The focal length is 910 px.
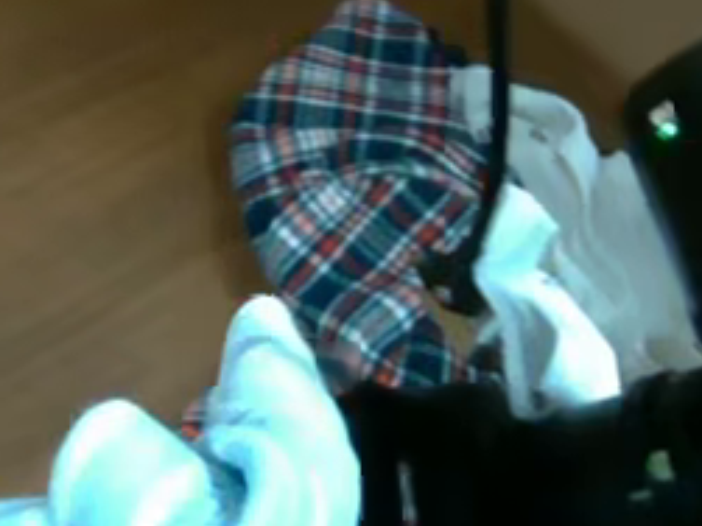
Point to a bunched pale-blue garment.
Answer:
(188, 521)

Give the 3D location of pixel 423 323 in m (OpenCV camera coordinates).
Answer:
(0.034, 0.031, 0.460)

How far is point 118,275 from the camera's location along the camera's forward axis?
1.545 ft

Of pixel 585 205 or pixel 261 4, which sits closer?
pixel 585 205

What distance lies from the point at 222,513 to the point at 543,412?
19.7 cm

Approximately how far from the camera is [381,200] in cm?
49.3

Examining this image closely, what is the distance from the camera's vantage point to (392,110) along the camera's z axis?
0.554 metres

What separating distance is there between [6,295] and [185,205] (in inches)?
4.52

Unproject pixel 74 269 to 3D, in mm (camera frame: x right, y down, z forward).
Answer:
(-146, 3, 464)

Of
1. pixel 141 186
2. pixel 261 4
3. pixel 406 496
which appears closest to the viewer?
pixel 406 496

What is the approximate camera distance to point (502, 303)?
0.973 feet

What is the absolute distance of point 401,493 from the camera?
0.838ft

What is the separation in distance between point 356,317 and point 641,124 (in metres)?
0.228

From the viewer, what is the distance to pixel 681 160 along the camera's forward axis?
0.231 m

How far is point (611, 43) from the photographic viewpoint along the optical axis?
689mm

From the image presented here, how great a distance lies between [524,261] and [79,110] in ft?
1.022

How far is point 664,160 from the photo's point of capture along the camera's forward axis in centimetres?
23.5

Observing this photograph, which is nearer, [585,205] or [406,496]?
[406,496]
